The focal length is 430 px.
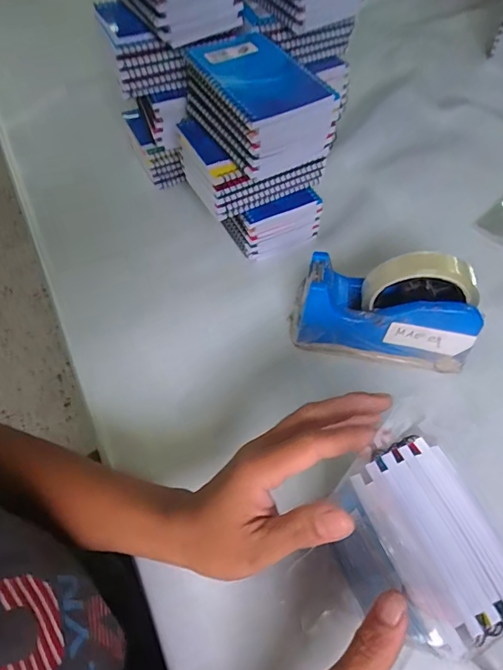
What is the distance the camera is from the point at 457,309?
1.169 ft

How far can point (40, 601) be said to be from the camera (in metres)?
0.217

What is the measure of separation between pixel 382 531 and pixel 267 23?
48.6cm

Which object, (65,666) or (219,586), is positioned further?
(219,586)

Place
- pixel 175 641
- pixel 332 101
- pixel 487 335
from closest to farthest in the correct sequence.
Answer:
pixel 175 641 < pixel 332 101 < pixel 487 335

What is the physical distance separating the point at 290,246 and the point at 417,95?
36.9 cm

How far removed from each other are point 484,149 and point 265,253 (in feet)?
1.196

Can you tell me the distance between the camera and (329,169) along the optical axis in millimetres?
542

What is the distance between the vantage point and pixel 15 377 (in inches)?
51.77

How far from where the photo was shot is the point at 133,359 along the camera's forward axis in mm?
444

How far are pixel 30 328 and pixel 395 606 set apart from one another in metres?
1.463

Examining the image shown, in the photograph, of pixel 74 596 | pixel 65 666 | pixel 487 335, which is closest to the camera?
pixel 65 666

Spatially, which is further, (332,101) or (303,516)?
(332,101)

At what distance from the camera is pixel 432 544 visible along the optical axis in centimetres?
21.8

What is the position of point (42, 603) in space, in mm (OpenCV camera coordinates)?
(-106, 136, 218)

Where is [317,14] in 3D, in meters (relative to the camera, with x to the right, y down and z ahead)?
(0.067, -0.325, 0.436)

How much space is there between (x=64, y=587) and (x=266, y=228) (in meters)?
0.357

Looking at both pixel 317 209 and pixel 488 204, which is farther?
pixel 488 204

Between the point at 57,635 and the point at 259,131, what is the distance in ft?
1.192

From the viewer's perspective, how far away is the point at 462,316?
360 millimetres

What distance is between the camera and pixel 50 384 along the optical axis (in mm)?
1319

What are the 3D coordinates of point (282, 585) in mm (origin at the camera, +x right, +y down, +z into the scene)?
(23, 186, 320)

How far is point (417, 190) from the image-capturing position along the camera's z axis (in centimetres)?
55.5
